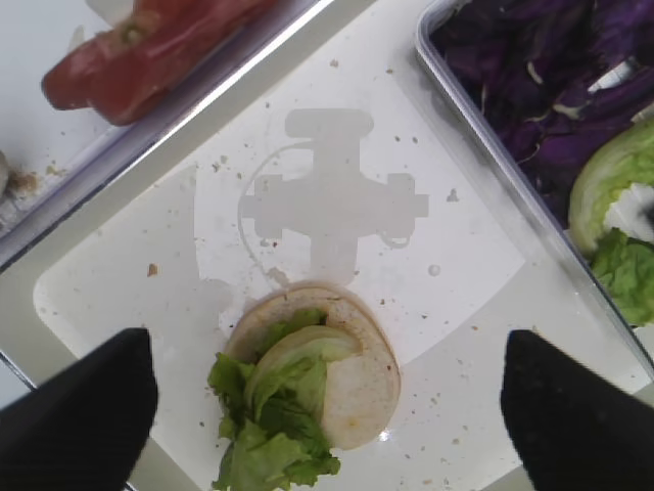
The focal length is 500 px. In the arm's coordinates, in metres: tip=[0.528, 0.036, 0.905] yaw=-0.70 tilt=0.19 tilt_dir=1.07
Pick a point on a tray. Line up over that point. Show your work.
Tray: pixel (475, 125)
Where the gripper would land: (337, 246)
Error right in the image ≈ 0.053 m
Error up in the image ≈ 0.058 m
Image right, in the arm's axes = (cos(yaw), sin(yaw)) = (cos(-0.70), sin(-0.70)) = (0.765, -0.644)
Image up, in the arm's axes = (-sin(yaw), cos(yaw)) = (0.644, 0.765)
Move = error right × image right + error up × image up = 0.053 × (0.765, -0.644) + 0.058 × (0.644, 0.765) = (0.078, 0.010) m
New position = tip + move = (0.528, 0.036) + (0.078, 0.010) = (0.606, 0.046) m
Distance to move = √(0.078² + 0.010²) = 0.079 m
Lined up before the move (within 0.02 m)? 0.079 ≥ 0.02, so no
